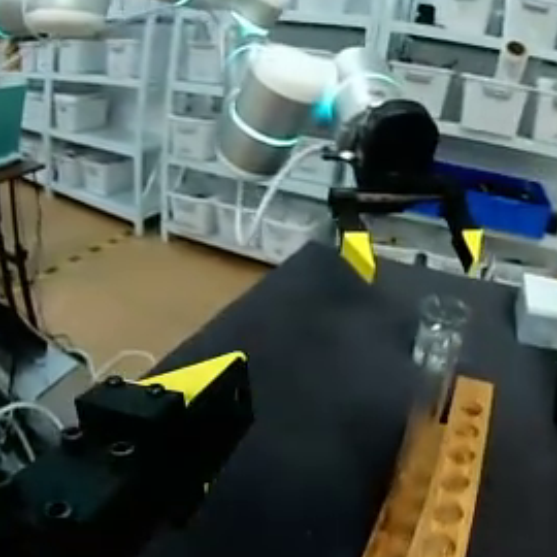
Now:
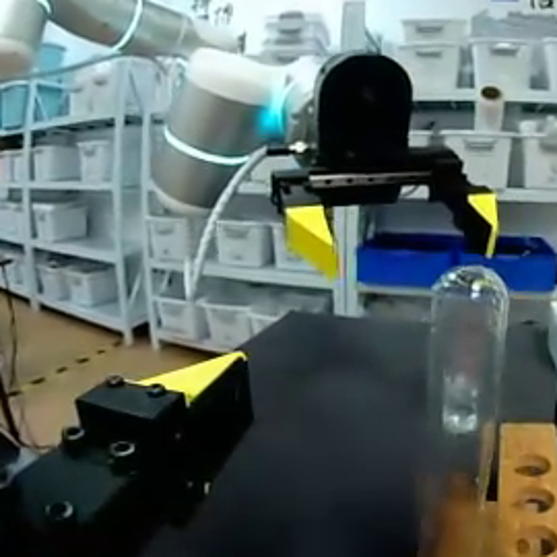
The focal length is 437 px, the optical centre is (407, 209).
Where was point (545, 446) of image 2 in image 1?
[482, 397]
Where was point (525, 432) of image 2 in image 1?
[472, 385]
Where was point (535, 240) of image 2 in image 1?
[534, 185]
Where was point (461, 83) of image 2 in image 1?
[489, 29]
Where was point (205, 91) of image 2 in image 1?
[269, 90]
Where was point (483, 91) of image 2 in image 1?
[509, 45]
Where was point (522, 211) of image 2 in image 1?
[527, 158]
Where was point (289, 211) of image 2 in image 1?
[346, 233]
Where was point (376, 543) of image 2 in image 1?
[368, 441]
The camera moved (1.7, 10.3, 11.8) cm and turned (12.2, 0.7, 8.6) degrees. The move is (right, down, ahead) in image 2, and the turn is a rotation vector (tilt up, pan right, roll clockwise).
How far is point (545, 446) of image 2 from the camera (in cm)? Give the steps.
Same point in image 1: (482, 397)
Lens distortion: too large to triangulate
Depth by eye ≈ 21.2 cm
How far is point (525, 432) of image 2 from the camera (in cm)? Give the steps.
Same point in image 1: (472, 385)
Lens distortion: too large to triangulate
Depth by eye ≈ 23.1 cm
